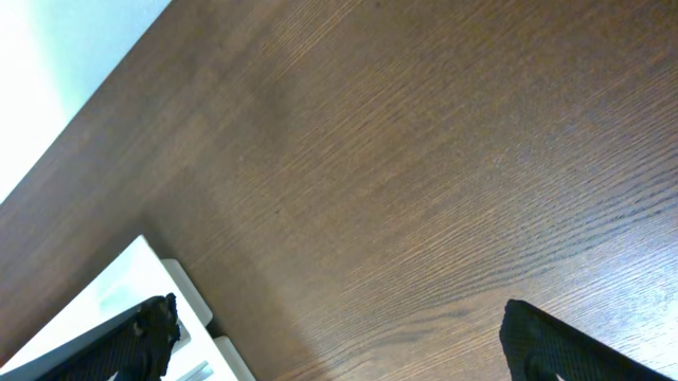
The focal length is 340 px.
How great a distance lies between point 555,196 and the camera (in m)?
0.26

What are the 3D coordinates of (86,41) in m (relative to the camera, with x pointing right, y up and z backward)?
(-0.261, 0.154, -0.356)

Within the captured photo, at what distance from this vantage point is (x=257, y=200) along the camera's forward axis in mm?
349

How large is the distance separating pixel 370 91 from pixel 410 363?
0.818ft

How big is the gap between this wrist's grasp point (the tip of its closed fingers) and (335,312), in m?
0.25

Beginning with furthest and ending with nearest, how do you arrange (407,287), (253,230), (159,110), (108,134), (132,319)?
1. (108,134)
2. (159,110)
3. (253,230)
4. (407,287)
5. (132,319)

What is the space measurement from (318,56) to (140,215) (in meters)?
0.28

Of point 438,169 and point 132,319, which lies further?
point 438,169

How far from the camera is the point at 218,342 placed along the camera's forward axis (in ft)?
1.20

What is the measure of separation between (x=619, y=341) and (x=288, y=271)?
279 mm

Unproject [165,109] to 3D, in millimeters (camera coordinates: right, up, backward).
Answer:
(-187, 88, -376)

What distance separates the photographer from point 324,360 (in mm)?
341

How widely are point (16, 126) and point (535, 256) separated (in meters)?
0.56

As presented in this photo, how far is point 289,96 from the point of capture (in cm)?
32.8

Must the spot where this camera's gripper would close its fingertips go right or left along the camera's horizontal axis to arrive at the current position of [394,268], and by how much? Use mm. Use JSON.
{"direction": "right", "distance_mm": 53}

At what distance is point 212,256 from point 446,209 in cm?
24.9

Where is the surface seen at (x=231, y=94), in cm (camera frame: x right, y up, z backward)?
(-10.6, 9.6, -34.8)

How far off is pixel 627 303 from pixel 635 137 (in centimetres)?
12.4

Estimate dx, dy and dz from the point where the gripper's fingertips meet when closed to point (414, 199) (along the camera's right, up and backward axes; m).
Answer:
(0.069, 0.026, -0.204)

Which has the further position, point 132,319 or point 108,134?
point 108,134

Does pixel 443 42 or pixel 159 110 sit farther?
pixel 159 110

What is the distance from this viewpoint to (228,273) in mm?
368

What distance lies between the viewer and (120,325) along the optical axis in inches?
2.86

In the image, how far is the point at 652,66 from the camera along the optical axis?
23.9 centimetres

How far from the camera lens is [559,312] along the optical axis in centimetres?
27.1

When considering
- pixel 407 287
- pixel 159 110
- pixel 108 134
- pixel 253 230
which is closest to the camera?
pixel 407 287

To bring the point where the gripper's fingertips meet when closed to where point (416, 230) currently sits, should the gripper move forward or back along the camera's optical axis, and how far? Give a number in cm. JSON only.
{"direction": "forward", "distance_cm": 20.6}
